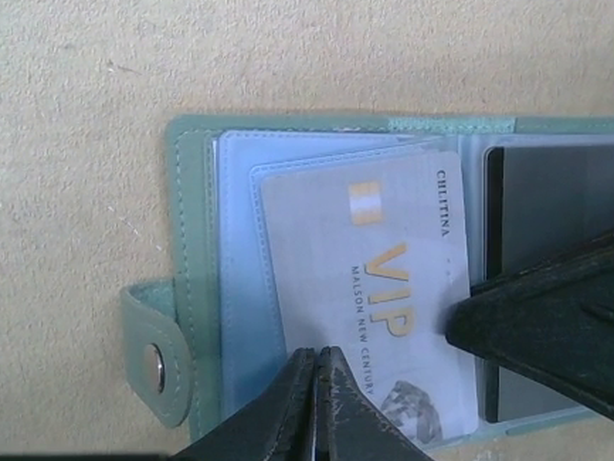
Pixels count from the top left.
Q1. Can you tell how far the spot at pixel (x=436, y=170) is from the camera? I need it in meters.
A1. 0.153 meters

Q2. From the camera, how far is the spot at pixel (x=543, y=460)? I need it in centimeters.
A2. 18.6 centimeters

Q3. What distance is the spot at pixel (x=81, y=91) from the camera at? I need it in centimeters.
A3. 13.6 centimeters

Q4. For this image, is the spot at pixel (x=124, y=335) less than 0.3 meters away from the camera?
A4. Yes

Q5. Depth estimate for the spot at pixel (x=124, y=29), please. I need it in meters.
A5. 0.137 meters

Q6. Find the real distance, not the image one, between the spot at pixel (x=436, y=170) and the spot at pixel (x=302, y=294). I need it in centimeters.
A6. 5.0 centimeters

